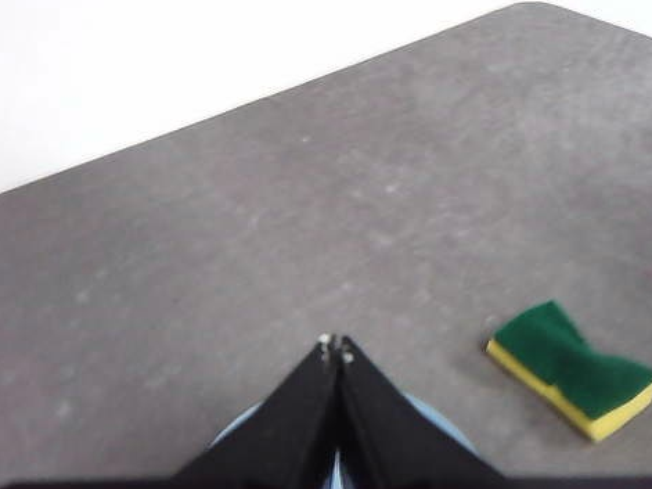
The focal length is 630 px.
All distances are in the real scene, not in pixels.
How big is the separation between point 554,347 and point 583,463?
8.4cm

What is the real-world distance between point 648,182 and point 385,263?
31.9cm

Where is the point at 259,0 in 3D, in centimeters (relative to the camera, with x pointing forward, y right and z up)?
(80.1, -8.5, 31.2)

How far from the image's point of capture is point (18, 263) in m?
0.639

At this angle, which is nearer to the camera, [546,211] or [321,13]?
[546,211]

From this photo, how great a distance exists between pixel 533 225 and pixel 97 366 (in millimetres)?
435

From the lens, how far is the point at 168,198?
2.327 ft

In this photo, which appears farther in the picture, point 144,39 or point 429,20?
point 429,20

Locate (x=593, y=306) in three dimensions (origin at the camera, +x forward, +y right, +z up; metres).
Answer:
(0.553, 0.235, -0.055)

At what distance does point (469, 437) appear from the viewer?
0.461 m

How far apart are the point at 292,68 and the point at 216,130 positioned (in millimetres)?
153

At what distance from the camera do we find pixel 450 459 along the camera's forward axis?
0.083m

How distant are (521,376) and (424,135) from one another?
383 millimetres

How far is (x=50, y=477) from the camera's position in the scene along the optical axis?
457 millimetres

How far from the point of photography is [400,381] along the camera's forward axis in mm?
502

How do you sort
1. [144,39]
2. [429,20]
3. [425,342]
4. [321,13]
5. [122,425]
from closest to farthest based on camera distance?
[122,425]
[425,342]
[144,39]
[321,13]
[429,20]

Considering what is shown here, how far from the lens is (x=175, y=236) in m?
0.658

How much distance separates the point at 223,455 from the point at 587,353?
0.443 m

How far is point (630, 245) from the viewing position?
610mm

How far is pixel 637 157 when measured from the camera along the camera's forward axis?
0.723 metres

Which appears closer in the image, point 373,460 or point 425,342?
point 373,460

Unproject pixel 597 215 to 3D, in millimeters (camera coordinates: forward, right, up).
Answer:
(647, 281, 30)

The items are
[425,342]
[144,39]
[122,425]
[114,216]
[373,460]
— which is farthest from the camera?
[144,39]
